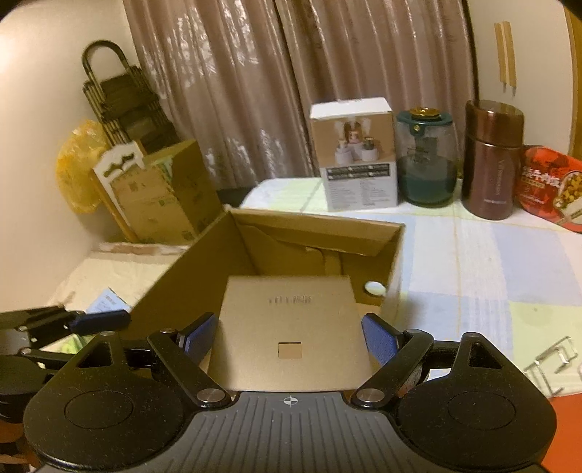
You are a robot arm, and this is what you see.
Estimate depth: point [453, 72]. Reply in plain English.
Relative to the camera, point [453, 72] sits at a depth of 899 millimeters.
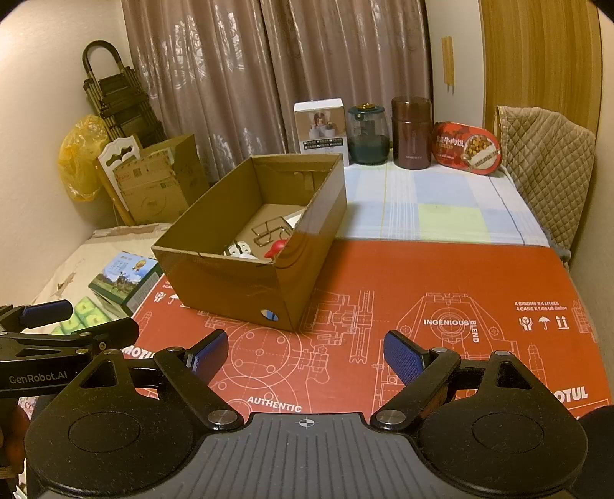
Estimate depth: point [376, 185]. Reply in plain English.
Relative to the camera, point [376, 185] sits at a depth of 684 millimeters.
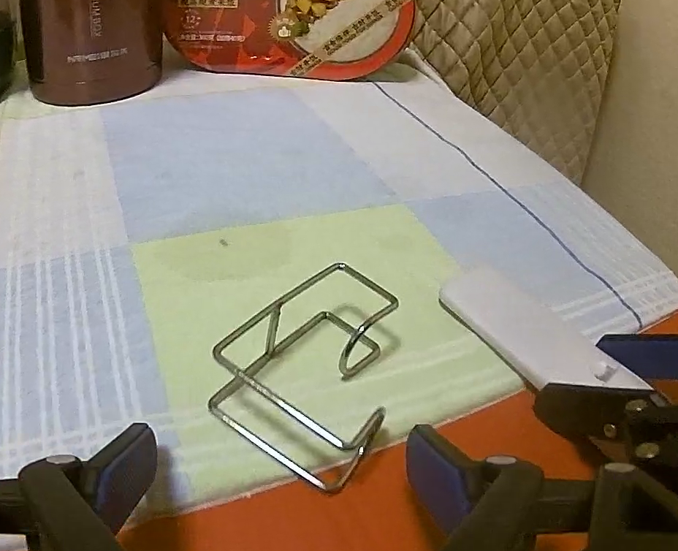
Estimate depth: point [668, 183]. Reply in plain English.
Relative to the camera, point [668, 183] sits at a depth of 718 millimeters.
